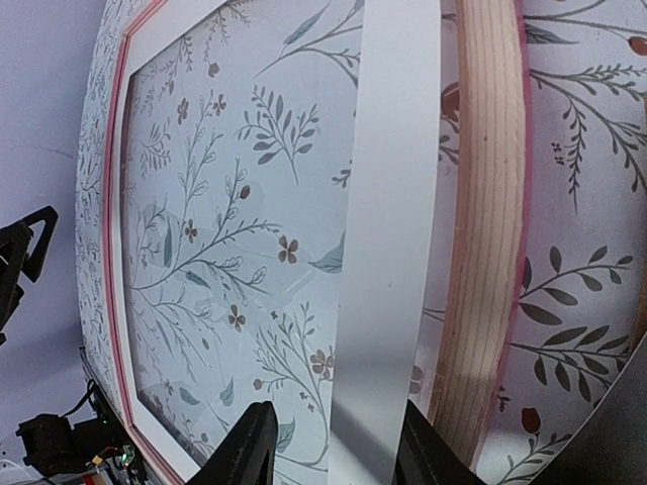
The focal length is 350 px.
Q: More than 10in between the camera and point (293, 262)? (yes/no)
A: No.
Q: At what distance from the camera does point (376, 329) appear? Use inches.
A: 3.1
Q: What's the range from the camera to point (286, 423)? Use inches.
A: 6.0
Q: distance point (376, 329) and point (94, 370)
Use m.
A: 0.588
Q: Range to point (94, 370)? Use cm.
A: 46.2
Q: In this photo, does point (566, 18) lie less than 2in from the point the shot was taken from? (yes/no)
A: No.
